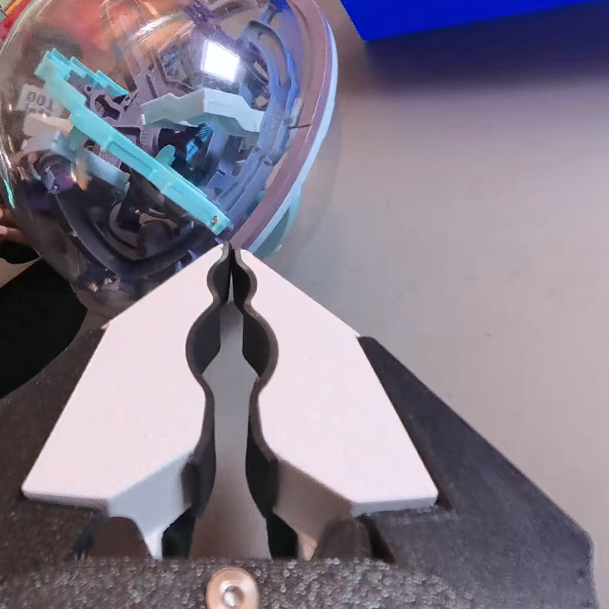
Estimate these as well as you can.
What's the front-to-back distance from the point at (25, 460) to the point at (531, 459), relative to the camera?
Just about 0.086 m.
Which sits closer to the camera, the point at (178, 483) or the grey table at (533, 276), in this frame?
The point at (178, 483) is in front.
Is the point at (348, 149) located more distant from the camera compared to the point at (116, 377)?
Yes
The point at (345, 70) or the point at (601, 114): which one is nearer the camera?
The point at (601, 114) is nearer.
